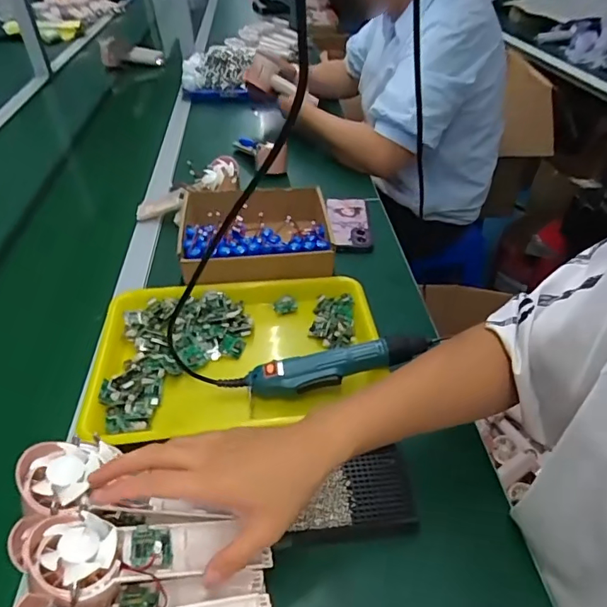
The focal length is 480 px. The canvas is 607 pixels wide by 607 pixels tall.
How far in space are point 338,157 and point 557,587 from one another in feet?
2.727

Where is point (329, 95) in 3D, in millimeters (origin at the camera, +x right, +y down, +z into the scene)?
(67, -520, 1263)

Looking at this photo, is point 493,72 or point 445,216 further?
point 445,216

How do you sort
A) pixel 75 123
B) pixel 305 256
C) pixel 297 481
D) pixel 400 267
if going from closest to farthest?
pixel 297 481, pixel 305 256, pixel 400 267, pixel 75 123

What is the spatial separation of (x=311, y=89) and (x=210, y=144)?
0.970 feet

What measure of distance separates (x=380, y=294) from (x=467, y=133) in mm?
510

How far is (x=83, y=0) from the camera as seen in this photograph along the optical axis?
192.6cm

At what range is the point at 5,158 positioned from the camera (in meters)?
1.359

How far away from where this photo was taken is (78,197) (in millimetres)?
1531

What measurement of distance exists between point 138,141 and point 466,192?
1.021 metres

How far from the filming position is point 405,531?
1.353 feet

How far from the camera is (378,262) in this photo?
0.769m

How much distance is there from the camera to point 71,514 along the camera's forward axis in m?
0.357

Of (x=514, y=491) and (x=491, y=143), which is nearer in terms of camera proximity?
(x=514, y=491)

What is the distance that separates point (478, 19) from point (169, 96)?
0.947m

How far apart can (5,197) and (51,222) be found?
0.141 meters

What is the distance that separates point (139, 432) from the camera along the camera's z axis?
0.480 meters

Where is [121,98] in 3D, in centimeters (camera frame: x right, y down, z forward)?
(-54.6, -61.1, 151.9)

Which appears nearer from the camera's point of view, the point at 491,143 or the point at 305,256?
the point at 305,256

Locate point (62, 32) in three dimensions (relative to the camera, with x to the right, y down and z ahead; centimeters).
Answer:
(-81.1, -90.7, 173.1)

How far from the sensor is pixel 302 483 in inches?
13.94

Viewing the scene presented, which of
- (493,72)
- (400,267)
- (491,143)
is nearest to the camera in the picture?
(400,267)

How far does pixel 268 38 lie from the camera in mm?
1703
